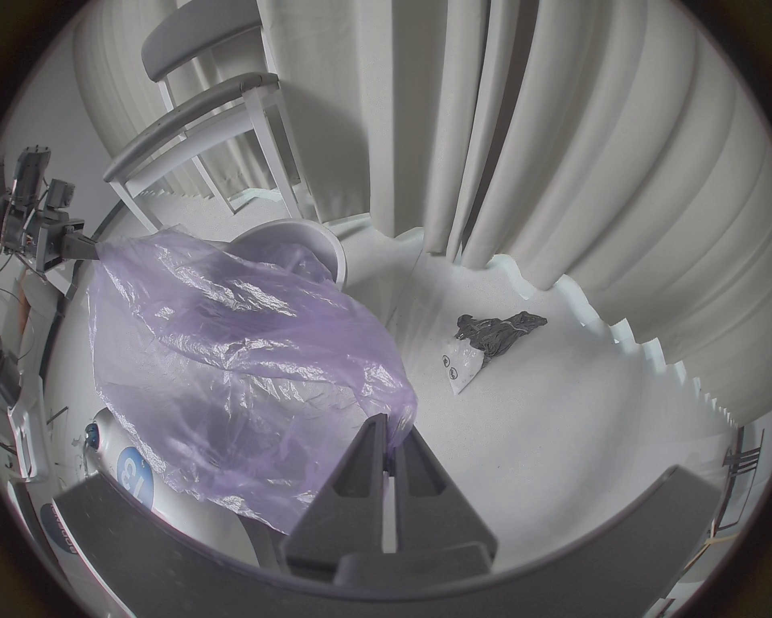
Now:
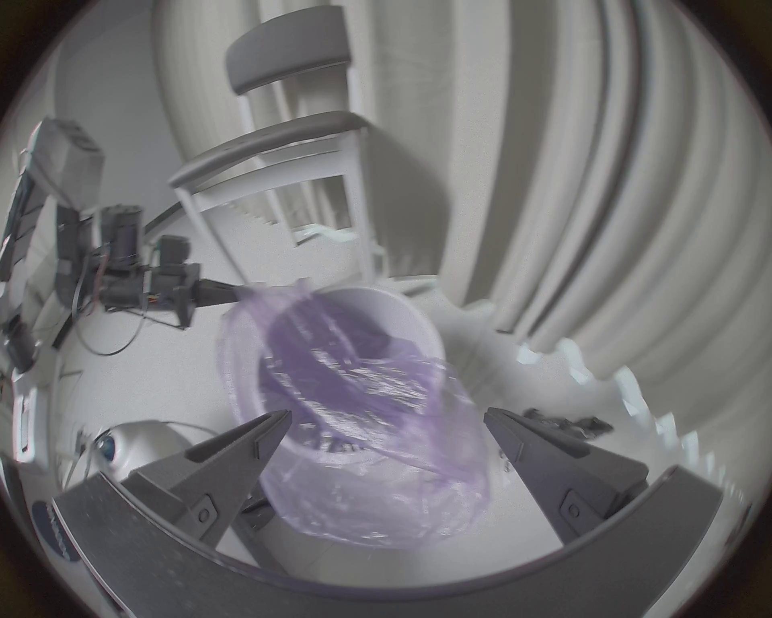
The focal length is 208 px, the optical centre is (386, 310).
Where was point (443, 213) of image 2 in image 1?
[362, 151]
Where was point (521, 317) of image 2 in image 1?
[449, 236]
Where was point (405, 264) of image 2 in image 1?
[335, 207]
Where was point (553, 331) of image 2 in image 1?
[479, 243]
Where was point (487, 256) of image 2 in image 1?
[406, 182]
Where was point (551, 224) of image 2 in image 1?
[452, 138]
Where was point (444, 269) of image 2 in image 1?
[372, 204]
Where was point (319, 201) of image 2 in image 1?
[249, 165]
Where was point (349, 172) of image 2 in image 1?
[258, 125]
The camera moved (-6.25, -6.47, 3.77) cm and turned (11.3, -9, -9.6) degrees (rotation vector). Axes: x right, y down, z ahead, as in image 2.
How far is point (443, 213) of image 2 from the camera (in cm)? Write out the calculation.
Match in image 1: (362, 151)
Lens distortion: too large to triangulate
Estimated depth ≈ 45.6 cm
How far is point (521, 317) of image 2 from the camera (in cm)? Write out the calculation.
Match in image 1: (449, 236)
Lens distortion: too large to triangulate
Estimated depth ≈ 41.0 cm
